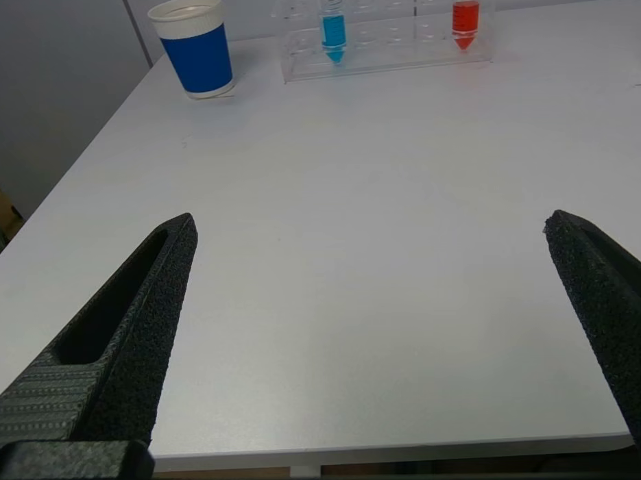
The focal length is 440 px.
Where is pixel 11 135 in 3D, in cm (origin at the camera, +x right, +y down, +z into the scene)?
(-59.5, -20.1, 87.4)

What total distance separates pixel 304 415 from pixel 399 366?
0.177 feet

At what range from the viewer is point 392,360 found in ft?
0.76

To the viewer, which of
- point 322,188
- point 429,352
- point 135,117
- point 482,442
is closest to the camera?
point 482,442

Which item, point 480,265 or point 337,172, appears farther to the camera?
point 337,172

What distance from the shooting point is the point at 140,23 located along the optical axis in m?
0.70

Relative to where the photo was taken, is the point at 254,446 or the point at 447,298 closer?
the point at 254,446

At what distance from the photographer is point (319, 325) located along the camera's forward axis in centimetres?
25.6

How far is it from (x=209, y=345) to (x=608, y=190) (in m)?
0.29

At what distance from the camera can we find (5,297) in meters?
0.32

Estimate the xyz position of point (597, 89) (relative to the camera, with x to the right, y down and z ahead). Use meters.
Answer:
(0.265, -0.144, 0.406)

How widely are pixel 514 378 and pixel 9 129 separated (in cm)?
99.0

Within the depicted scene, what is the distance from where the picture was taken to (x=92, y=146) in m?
0.46

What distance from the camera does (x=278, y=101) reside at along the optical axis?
18.76 inches

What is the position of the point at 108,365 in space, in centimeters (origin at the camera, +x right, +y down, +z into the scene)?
(-3.5, 2.1, 7.5)

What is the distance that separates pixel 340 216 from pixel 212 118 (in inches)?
8.85

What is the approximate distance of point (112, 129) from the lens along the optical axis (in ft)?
1.59

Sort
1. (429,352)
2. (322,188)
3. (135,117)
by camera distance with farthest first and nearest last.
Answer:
(135,117) → (322,188) → (429,352)

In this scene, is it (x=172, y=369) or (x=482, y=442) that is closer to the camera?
(x=482, y=442)

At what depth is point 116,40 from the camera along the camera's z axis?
0.72 metres

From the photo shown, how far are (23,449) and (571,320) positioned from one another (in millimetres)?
245

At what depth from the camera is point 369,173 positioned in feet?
1.17

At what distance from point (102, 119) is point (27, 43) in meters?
0.15
